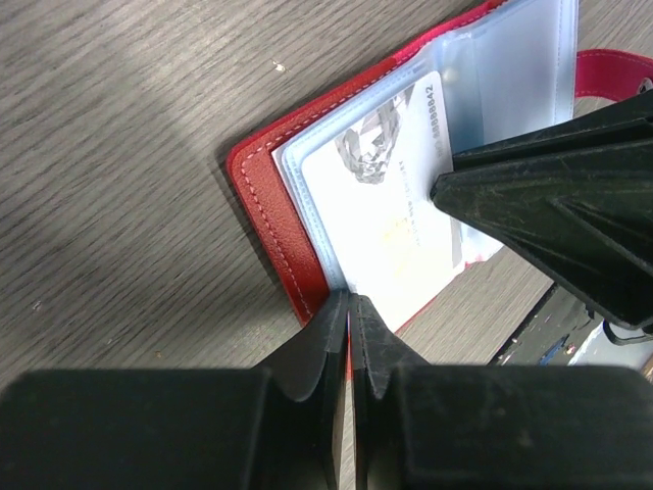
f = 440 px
- please estimate depth for the spot at pixel (378, 202)
- 13.8 cm
- I'm trying to tell which is farther from the camera, the spot at pixel (52, 263) or the spot at pixel (512, 344).
- the spot at pixel (512, 344)
- need distance the spot at pixel (570, 413) to the spot at pixel (52, 263)
- 10.2 cm
- Measure how far the spot at pixel (619, 466) and the spot at pixel (152, 29) are from each other.
- 10.3 cm
- Depth estimate for the spot at pixel (328, 263), please.
- 13.7 cm
- distance from camera to the spot at pixel (152, 29)?
- 9.2 cm
- Estimate the camera's range to the spot at pixel (619, 466).
- 2.8 cm
- How far is the spot at pixel (328, 263) away from the spot at pixel (512, 344)?
- 18.8 cm
